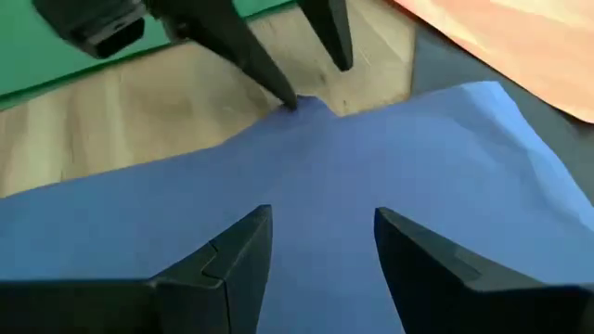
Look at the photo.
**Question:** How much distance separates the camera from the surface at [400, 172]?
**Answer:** 14.9 centimeters

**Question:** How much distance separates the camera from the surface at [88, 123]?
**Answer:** 19.1 centimeters

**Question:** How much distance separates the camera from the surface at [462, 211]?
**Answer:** 13.6 centimeters

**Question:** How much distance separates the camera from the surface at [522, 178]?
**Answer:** 14.1 centimeters

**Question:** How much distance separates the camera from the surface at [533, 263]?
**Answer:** 12.3 centimeters

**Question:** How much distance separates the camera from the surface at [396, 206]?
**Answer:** 14.1 centimeters

